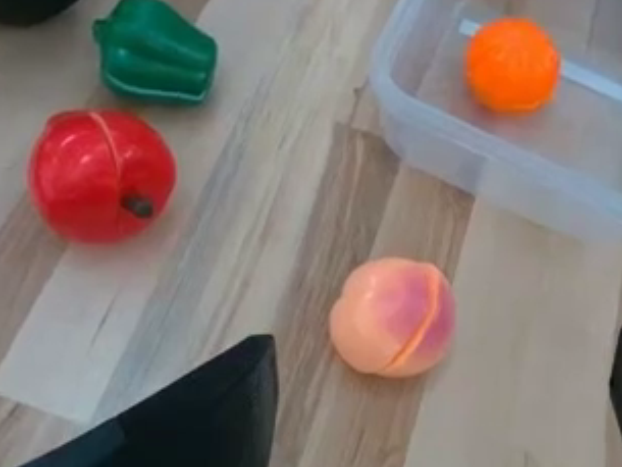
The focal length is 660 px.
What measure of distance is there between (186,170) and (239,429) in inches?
10.15

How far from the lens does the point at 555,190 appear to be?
28.1cm

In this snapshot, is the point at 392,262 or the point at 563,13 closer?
the point at 392,262

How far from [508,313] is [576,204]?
0.062m

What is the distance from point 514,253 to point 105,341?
0.660 feet

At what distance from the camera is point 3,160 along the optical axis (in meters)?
0.326

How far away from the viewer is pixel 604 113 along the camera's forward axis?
37.8 cm

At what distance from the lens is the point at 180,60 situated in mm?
323

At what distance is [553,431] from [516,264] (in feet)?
0.277

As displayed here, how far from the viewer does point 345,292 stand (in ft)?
0.941

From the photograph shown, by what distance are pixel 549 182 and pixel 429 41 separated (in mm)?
139

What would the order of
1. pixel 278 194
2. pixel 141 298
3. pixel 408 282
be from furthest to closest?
pixel 278 194 > pixel 141 298 > pixel 408 282

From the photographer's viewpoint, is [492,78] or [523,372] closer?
[523,372]

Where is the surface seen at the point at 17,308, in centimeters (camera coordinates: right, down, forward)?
(-12.5, 3.3, 29.7)

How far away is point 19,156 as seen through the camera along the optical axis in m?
0.327

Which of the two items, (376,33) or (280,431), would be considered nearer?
(280,431)

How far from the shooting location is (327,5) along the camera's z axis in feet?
1.275

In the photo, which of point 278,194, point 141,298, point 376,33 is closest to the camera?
point 141,298

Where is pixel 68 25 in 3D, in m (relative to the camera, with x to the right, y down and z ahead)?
(-0.126, -0.109, 0.362)

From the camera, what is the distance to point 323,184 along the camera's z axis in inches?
13.33

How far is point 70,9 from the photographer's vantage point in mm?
365

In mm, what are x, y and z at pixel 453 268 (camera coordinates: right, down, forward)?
(72, 17, 327)

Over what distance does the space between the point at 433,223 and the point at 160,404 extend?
0.269 metres
